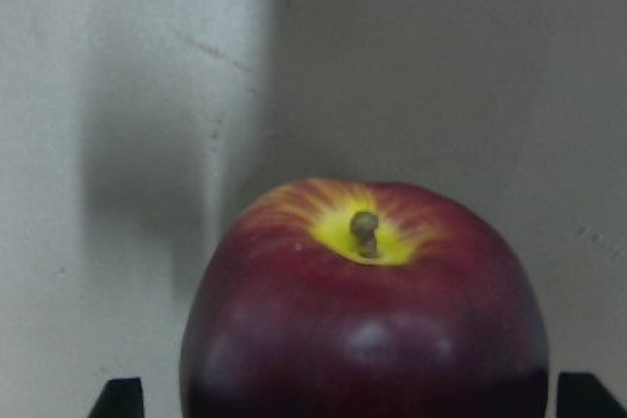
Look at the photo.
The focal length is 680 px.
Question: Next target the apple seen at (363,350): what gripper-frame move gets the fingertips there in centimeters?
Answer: right by 0.1 centimetres / up by 2.2 centimetres / back by 2.8 centimetres

